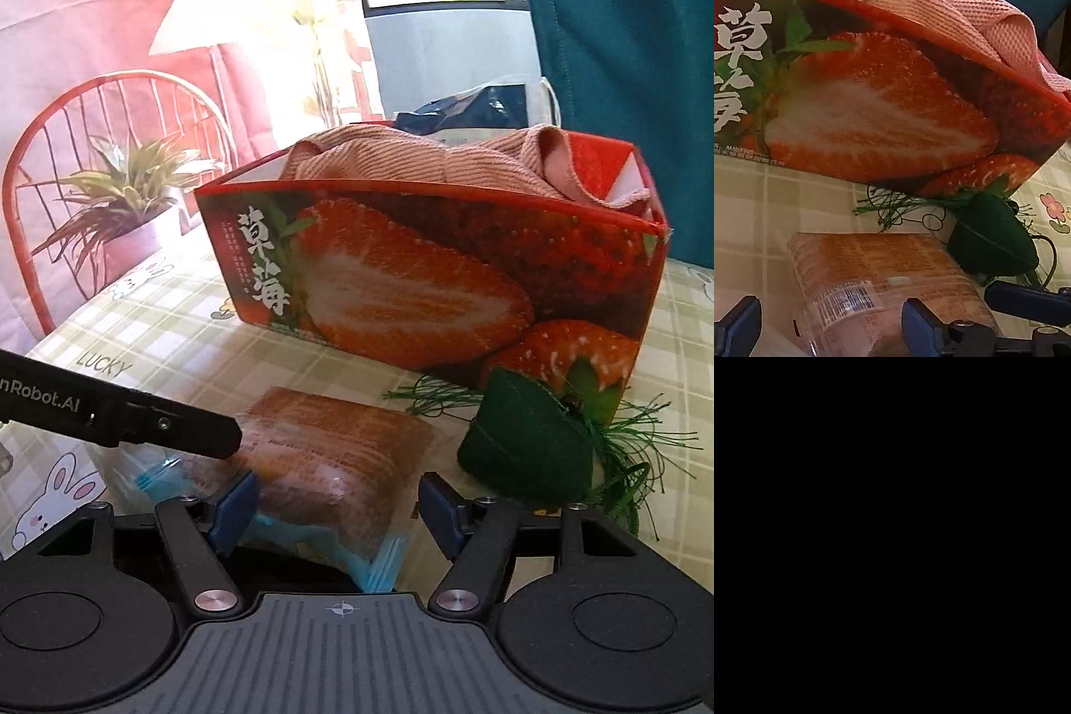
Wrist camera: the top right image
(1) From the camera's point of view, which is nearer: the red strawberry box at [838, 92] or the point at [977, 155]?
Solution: The red strawberry box at [838, 92]
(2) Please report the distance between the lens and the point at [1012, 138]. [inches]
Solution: Approximately 10.6 inches
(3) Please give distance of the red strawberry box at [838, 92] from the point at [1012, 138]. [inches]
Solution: Approximately 5.1 inches
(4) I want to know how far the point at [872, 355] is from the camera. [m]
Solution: Approximately 0.131 meters
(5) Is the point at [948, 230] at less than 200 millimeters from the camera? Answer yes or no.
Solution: No
